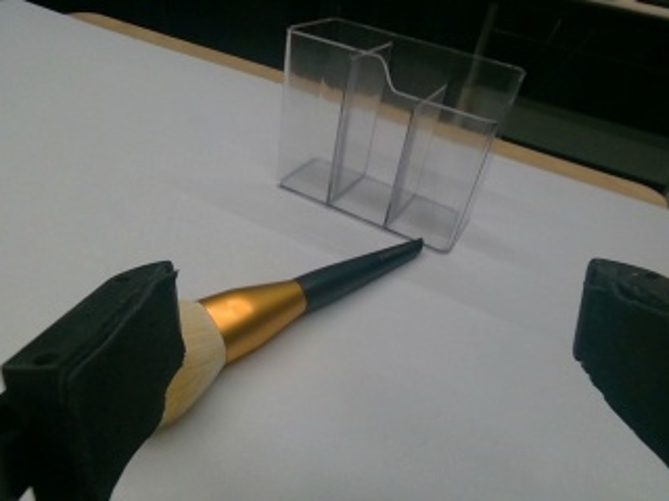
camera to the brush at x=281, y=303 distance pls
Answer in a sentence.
From the viewpoint of this photo, the brush at x=281, y=303 is 0.200 meters away.

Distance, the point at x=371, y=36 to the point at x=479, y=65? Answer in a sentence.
The distance from the point at x=371, y=36 to the point at x=479, y=65 is 0.072 meters.

